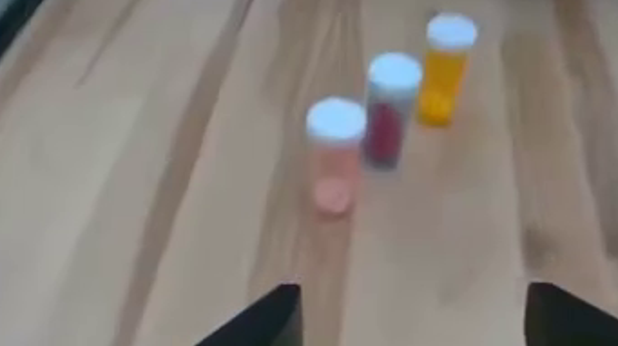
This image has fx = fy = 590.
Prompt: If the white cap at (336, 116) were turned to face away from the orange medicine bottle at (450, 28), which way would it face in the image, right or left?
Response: left

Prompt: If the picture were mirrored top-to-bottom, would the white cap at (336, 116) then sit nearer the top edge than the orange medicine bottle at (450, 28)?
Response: yes

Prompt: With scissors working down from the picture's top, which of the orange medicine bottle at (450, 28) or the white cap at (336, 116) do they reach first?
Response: the orange medicine bottle

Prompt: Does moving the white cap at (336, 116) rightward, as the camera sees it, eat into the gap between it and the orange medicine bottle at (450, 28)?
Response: yes

